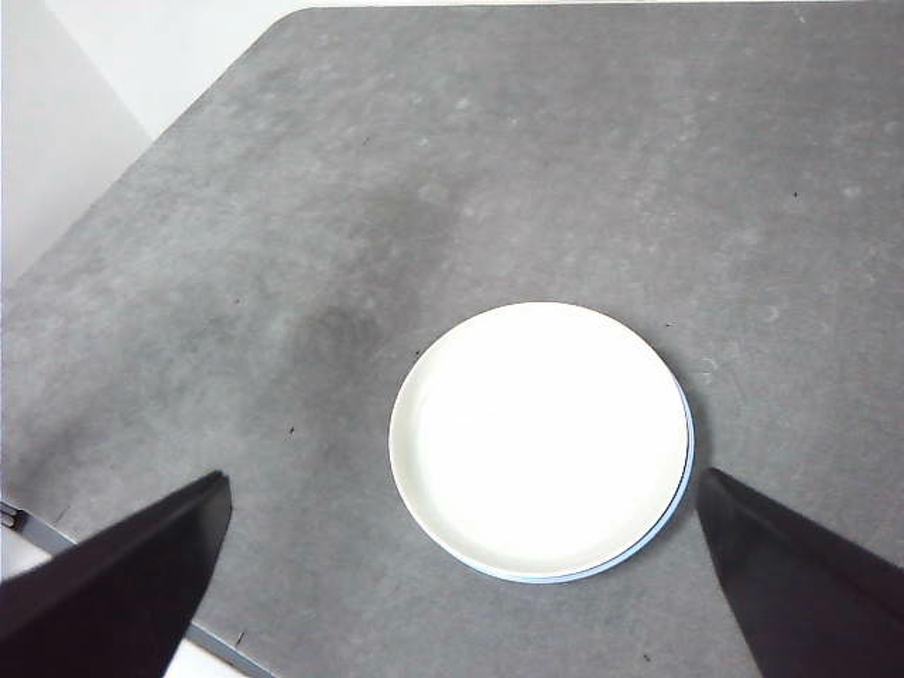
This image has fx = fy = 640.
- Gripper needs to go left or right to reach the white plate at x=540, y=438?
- right
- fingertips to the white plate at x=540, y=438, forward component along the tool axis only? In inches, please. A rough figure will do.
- approx. 12 in
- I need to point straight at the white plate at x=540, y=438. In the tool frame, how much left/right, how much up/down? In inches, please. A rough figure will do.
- right: 2 in, down: 6 in
